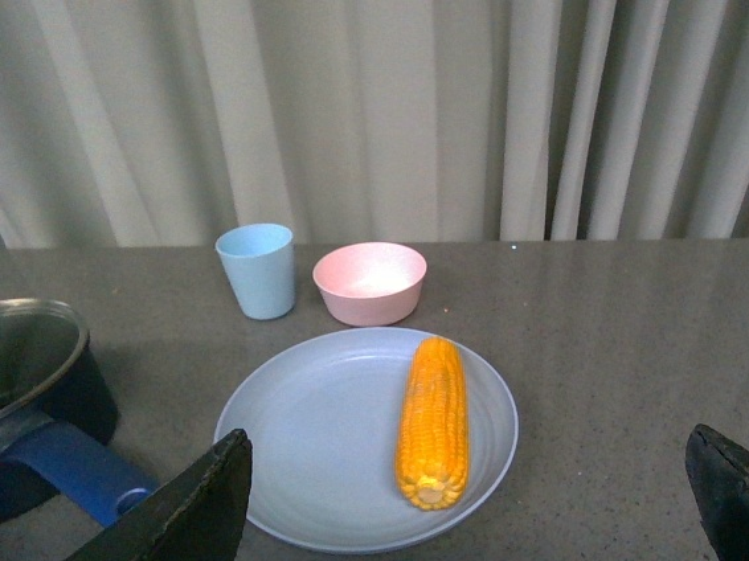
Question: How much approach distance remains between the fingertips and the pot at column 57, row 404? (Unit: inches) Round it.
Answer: 8

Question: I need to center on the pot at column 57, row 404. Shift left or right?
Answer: left

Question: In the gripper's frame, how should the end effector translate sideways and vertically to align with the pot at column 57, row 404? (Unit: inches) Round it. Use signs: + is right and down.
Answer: (-10, 6)

